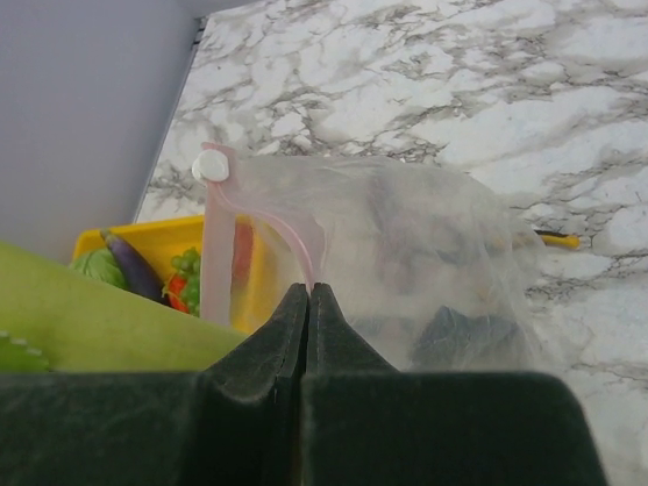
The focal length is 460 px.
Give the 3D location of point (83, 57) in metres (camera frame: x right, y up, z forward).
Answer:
(-0.388, 0.299, 0.730)

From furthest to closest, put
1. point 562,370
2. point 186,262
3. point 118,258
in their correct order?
point 118,258 → point 186,262 → point 562,370

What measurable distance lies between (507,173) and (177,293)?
44.4 cm

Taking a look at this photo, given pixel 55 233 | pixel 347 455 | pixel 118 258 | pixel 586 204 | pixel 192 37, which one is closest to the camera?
pixel 347 455

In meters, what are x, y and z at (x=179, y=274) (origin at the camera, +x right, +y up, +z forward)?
(-0.197, -0.044, 0.628)

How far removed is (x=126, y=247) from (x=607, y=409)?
0.620 metres

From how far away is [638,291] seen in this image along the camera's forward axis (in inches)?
15.86

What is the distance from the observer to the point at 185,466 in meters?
0.033

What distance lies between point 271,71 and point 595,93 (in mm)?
464

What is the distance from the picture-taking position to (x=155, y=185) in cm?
78.0

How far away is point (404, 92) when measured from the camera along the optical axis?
0.590m

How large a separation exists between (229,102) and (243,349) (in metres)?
0.720

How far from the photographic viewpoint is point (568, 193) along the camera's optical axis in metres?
0.455

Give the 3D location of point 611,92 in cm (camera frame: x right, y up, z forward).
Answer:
(30.0, 15.7, 46.5)

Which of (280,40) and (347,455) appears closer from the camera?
(347,455)

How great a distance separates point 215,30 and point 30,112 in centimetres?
34.8

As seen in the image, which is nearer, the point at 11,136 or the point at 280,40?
the point at 11,136

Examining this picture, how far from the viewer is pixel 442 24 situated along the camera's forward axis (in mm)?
594

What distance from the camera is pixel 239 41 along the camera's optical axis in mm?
793

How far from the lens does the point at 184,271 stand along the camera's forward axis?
0.623 meters

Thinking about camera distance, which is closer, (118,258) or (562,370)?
(562,370)

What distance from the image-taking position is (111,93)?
77.5 centimetres

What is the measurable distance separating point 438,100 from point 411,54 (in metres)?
0.091
